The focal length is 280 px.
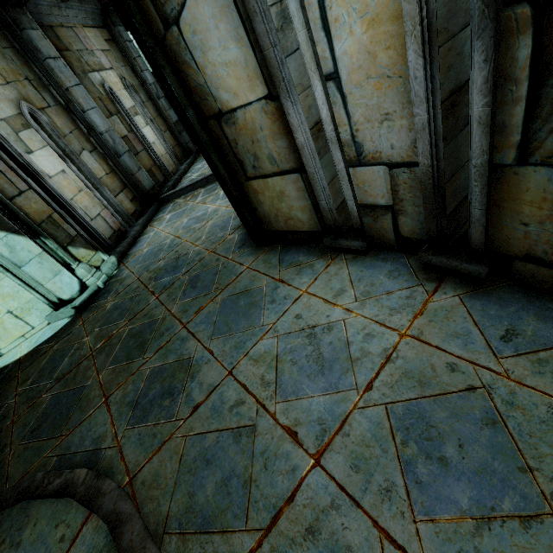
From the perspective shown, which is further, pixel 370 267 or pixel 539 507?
pixel 370 267

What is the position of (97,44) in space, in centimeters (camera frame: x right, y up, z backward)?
(-438, 567, -676)

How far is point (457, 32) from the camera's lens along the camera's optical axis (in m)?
1.33

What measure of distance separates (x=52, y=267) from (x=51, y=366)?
1.48 metres

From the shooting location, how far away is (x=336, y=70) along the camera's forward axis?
5.43 feet

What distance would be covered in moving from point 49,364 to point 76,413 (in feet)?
4.36

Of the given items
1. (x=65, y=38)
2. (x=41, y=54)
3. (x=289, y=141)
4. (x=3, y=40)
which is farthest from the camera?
(x=65, y=38)

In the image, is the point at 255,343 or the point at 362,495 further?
the point at 255,343

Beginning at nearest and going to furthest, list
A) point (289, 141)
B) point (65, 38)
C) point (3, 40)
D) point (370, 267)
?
point (289, 141)
point (370, 267)
point (3, 40)
point (65, 38)

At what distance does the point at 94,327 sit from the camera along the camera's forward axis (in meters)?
3.69

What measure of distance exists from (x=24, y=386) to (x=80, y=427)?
1594mm

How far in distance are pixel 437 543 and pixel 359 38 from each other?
7.83ft

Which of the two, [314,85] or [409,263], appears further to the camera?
[409,263]

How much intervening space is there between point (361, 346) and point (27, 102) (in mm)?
6439

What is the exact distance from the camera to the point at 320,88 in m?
1.75

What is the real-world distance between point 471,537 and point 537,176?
5.21 ft

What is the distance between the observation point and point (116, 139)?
6090 mm

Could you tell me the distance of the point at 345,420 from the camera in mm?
1595

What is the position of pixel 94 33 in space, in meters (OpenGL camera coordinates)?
(-4.47, 5.98, -6.80)

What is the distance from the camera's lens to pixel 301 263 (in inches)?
111

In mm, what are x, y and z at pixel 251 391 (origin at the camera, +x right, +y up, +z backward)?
(-183, -830, -1990)

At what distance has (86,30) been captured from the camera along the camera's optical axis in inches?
258

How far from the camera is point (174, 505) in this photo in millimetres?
1646
